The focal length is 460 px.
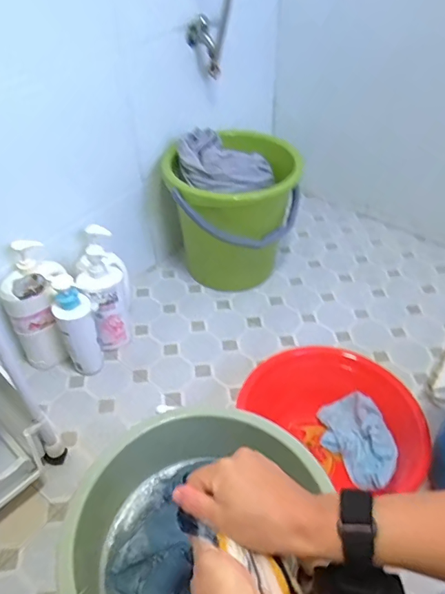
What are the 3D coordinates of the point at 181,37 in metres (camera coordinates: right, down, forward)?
(-0.090, -0.572, 1.014)

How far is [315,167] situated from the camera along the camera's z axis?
1878 mm

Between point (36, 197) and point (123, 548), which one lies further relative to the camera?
point (36, 197)

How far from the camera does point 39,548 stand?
769mm

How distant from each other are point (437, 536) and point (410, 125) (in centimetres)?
143.7

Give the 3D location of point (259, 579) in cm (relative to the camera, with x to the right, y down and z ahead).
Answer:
(2.8, 21.4, 34.7)

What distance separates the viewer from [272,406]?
0.925 m

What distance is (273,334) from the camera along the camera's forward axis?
3.625 feet

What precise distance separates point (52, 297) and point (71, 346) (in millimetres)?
115

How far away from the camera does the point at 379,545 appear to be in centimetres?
33.6

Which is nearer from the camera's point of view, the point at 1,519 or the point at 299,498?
the point at 299,498

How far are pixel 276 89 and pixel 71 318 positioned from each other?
1.253m

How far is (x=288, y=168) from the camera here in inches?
44.93

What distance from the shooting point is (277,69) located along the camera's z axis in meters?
1.648

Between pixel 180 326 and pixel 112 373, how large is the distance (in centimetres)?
19.8

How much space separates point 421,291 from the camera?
122.8 centimetres

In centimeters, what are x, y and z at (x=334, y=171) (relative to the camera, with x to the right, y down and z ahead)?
(44.9, -50.4, 184.3)

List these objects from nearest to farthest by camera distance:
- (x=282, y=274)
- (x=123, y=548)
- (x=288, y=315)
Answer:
1. (x=123, y=548)
2. (x=288, y=315)
3. (x=282, y=274)

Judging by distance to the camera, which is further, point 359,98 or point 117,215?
point 359,98

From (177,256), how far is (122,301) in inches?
11.73

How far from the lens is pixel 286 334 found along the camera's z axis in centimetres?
111.2

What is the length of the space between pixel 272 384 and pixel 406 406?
0.253 m

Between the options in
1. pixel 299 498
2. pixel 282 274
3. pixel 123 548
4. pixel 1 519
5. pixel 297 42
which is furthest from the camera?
pixel 297 42
